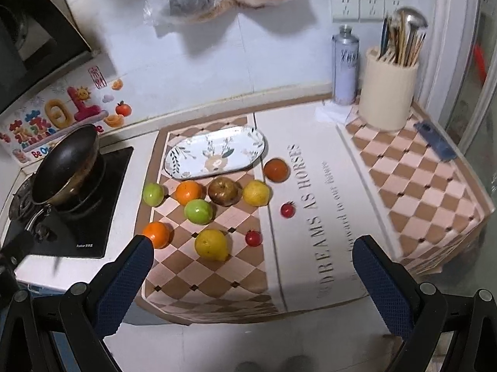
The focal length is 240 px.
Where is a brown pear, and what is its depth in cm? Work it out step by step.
Position in the image: (224, 191)
Edge pixels: (207, 186), (241, 196)
Apparent size = √((241 - 207)² + (196 - 186)²) = 35 px
Real size ≈ 7.5 cm
Distance from the camera = focal length × real size / apparent size = 240 × 7.5 / 35 = 51.4 cm
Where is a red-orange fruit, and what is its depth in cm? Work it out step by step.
Position in the image: (277, 169)
Edge pixels: (267, 162), (287, 179)
Apparent size = √((287 - 267)² + (179 - 162)²) = 26 px
Real size ≈ 5.9 cm
Distance from the camera = focal length × real size / apparent size = 240 × 5.9 / 26 = 54.5 cm
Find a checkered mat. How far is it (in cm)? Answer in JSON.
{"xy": [216, 277], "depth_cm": 42.3}
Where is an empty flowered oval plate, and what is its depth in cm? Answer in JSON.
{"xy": [216, 153], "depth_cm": 63.9}
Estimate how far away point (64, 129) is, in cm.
71.7
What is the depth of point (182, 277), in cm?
43.1
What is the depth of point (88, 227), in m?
0.545
